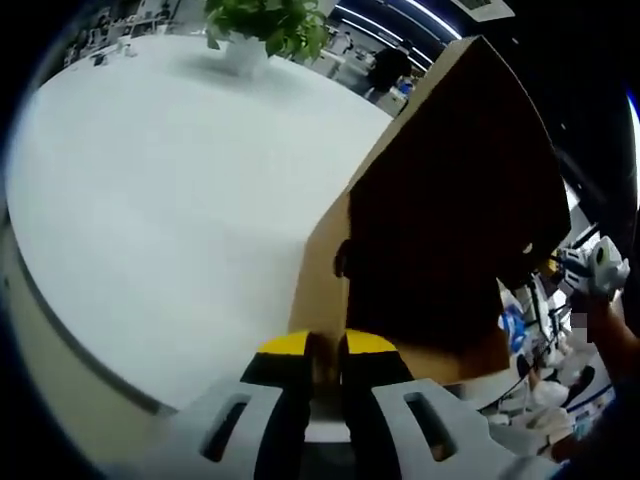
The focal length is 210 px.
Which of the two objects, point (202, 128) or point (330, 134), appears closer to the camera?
point (202, 128)

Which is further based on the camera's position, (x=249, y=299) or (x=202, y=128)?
(x=202, y=128)

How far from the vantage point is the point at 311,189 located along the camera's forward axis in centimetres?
28.9

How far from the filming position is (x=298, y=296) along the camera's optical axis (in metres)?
0.180

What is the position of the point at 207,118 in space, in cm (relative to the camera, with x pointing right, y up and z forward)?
(-19.8, 19.7, 26.4)

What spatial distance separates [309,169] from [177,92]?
0.337m

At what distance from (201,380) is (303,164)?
30.5cm

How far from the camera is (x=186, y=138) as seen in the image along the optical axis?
0.223 meters

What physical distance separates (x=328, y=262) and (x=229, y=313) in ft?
0.308

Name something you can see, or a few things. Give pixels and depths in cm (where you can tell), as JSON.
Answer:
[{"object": "white table", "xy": [150, 201], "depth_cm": 15.9}, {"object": "potted green plant", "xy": [265, 25]}, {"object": "brown cardboard shoe box", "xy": [322, 276], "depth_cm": 14.9}]

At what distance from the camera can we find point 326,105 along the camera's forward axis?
21.27 inches

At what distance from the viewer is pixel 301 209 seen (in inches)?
10.17

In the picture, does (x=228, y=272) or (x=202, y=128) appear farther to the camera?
(x=202, y=128)

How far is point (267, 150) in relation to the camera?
28.9cm

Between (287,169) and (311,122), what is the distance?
0.207 meters

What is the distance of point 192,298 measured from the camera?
0.143m

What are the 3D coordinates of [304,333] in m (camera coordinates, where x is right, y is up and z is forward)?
(-0.013, -0.052, 0.106)

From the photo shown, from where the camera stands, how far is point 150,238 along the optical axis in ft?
0.471
